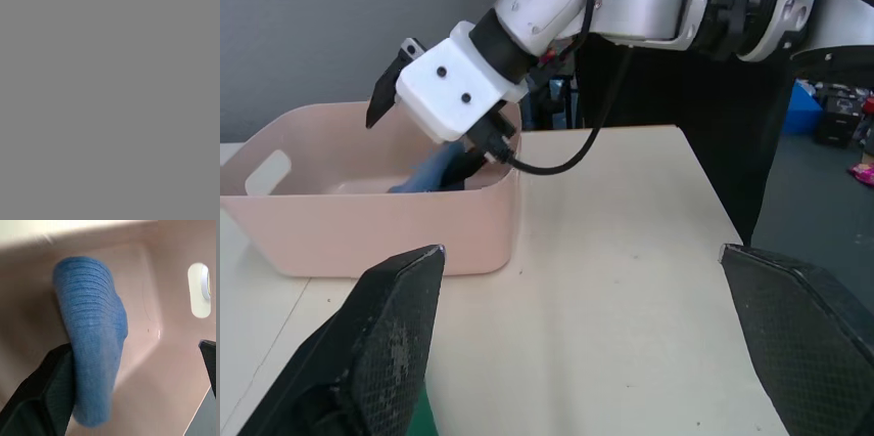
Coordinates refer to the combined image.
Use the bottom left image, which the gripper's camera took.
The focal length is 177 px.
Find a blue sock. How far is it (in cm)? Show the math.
Pixel: (92, 332)
Opposite edges: (83, 256), (107, 419)
Size in pixels = sqrt((107 - 83)**2 + (419 - 256)**2) = 165 px
Physical size ~ 7.9 cm
Depth = focal length * physical size / size in pixels = 177 * 7.9 / 165 = 8.5 cm
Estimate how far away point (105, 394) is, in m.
0.08
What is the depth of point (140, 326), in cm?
23.6
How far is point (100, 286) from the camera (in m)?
0.09
